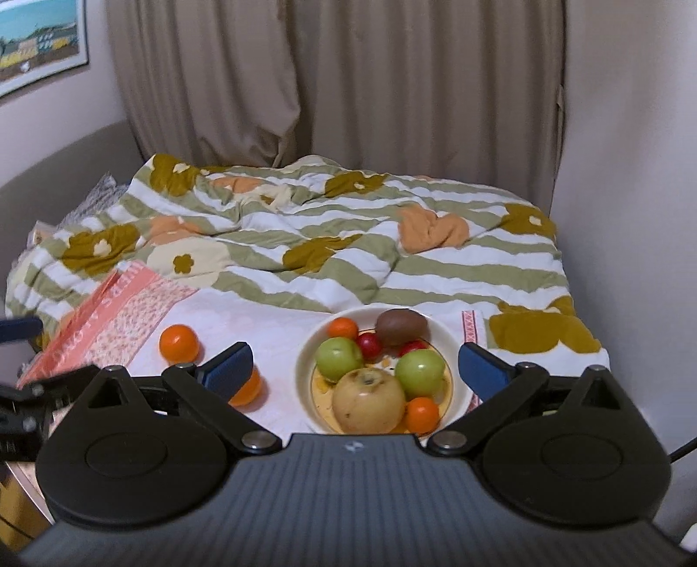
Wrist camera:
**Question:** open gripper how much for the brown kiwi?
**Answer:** A gripper closing on the brown kiwi needs an opening of about 4.3 centimeters.

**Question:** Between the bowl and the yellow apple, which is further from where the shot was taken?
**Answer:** Of the yellow apple and the bowl, the one with the larger depth is the bowl.

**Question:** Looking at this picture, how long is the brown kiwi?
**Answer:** Measured end to end, the brown kiwi is approximately 6.2 centimeters.

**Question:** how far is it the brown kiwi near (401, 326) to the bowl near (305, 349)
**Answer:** The 3D distance between the brown kiwi and the bowl comes to 11.4 centimeters.

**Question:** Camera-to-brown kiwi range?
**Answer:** In camera coordinates, the brown kiwi has a depth of 36.8 centimeters.

